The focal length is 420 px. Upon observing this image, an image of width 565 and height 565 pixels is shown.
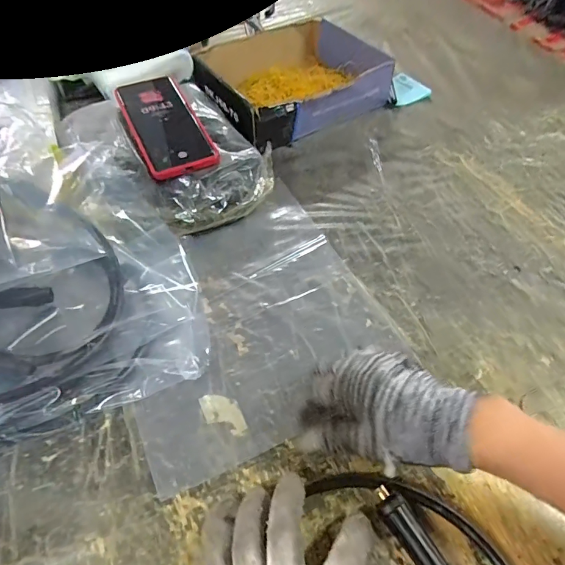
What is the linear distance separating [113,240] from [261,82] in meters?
0.384

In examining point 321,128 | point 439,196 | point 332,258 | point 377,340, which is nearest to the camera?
point 377,340

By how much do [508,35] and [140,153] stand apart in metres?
0.803

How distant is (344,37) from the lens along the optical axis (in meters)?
0.682

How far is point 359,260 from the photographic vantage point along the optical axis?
18.41 inches

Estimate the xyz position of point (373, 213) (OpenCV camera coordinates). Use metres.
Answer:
(0.112, -0.085, 0.512)

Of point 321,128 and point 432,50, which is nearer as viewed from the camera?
point 321,128

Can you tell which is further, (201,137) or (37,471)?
(201,137)

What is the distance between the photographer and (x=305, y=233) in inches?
19.20

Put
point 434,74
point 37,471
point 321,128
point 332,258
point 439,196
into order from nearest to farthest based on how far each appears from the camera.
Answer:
1. point 37,471
2. point 332,258
3. point 439,196
4. point 321,128
5. point 434,74

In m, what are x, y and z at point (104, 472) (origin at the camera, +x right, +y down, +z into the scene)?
(-0.142, 0.151, 0.331)

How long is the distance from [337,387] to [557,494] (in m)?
0.141

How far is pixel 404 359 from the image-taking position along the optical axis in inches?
12.32

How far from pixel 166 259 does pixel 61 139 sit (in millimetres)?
260

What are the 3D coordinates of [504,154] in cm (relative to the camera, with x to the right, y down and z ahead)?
(31.6, -18.3, 59.5)

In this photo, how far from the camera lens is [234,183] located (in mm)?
479

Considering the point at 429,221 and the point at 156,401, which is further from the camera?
the point at 429,221

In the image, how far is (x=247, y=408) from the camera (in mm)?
364

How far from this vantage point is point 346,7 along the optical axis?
923 millimetres

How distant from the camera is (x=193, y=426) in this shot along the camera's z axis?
353 millimetres

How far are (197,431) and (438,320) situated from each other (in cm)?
25.5

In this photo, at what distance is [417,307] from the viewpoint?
43.0 centimetres

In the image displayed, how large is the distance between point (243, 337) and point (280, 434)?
10.0 cm
